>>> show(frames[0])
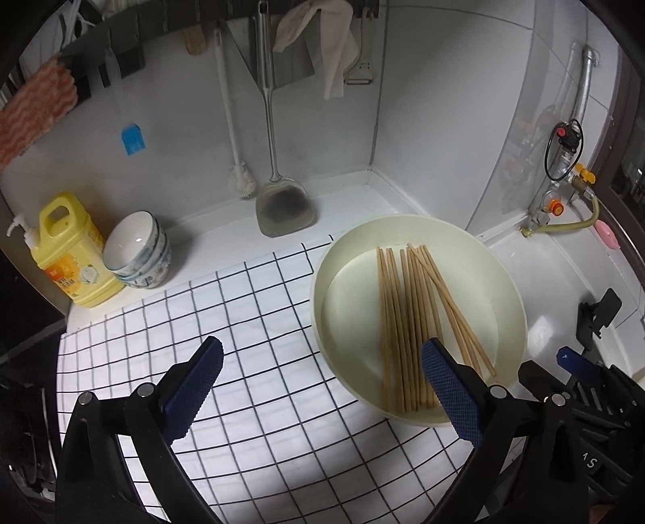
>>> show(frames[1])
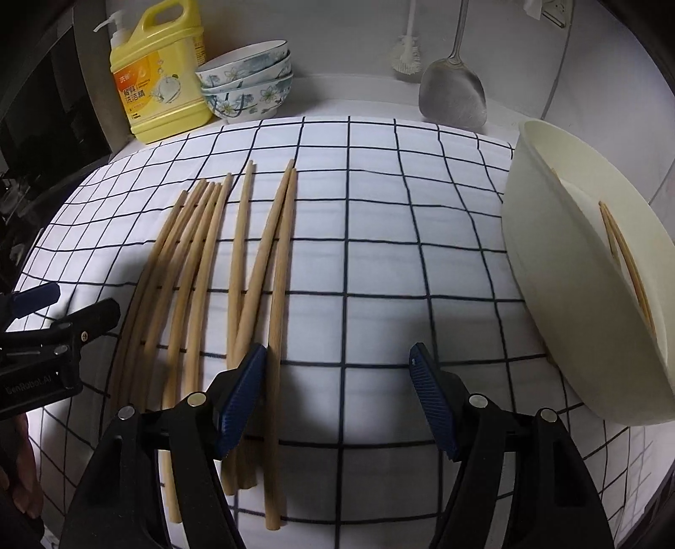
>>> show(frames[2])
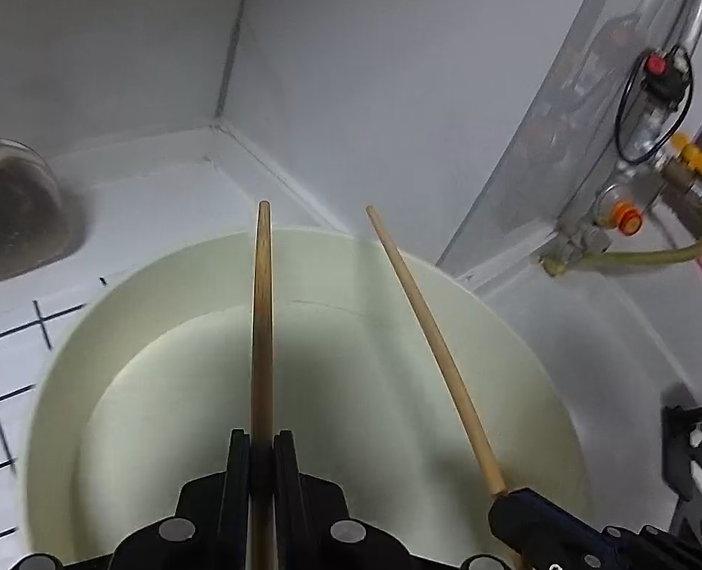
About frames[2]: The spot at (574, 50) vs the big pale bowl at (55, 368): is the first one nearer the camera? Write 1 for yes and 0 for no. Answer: 0
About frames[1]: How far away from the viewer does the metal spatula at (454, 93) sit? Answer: 22.7 cm
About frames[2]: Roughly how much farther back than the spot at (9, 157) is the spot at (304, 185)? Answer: 15.5 cm
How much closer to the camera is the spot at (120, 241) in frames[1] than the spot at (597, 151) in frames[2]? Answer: 25.6 cm
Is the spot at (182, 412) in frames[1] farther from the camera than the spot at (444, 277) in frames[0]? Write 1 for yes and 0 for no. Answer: 0
